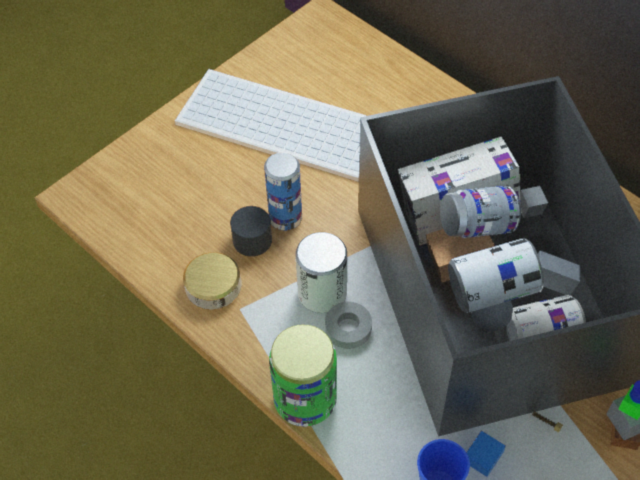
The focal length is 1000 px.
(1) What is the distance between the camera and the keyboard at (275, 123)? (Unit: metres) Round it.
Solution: 1.7 metres
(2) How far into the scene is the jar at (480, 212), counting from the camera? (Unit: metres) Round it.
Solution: 1.4 metres
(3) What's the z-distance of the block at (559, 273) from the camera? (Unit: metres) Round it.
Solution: 1.4 metres
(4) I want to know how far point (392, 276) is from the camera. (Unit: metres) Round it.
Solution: 1.4 metres
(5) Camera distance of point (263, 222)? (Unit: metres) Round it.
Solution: 1.5 metres
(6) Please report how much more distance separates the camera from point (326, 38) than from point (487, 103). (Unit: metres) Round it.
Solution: 0.4 metres
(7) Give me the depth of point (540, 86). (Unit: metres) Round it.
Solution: 1.4 metres
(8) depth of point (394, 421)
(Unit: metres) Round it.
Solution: 1.4 metres
